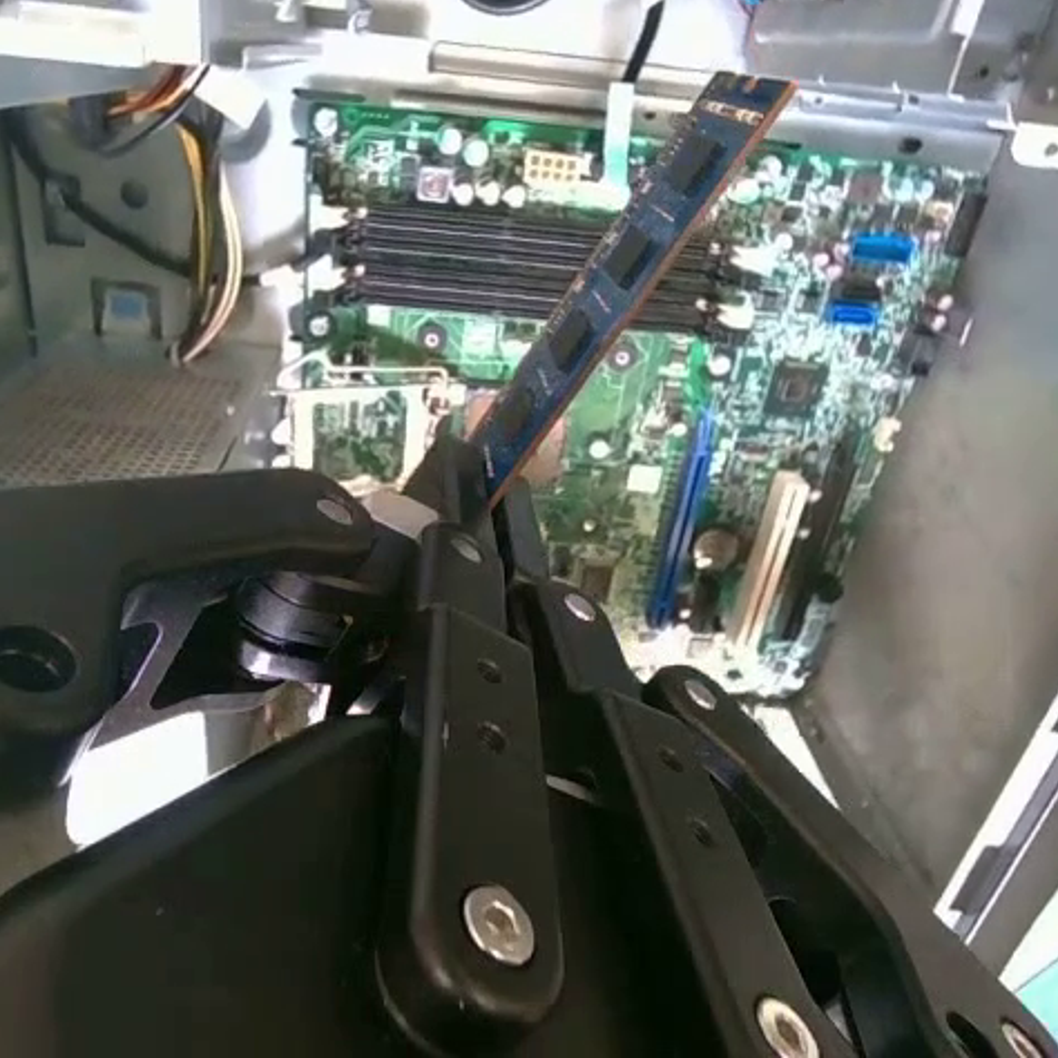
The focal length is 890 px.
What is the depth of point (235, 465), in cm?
27.5
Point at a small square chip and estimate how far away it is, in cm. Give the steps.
Location: (795, 389)
Opposite edges: (789, 415), (803, 361)
Apparent span = √((803 - 789)² + (415 - 361)²) = 56 px
Physical span ≈ 2.2 cm
Distance from the camera = focal length · physical span / apparent span = 890 · 2.2 / 56 = 35.0 cm
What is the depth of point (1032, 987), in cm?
50.6
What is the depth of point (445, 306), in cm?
33.2
